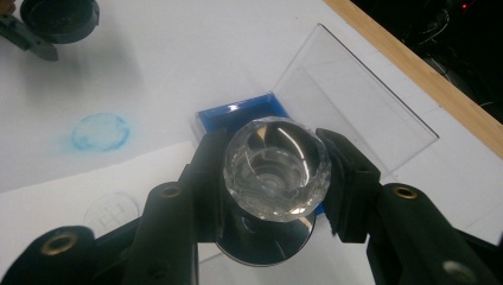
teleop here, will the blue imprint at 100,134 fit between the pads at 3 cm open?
no

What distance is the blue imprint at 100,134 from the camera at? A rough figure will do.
23 cm

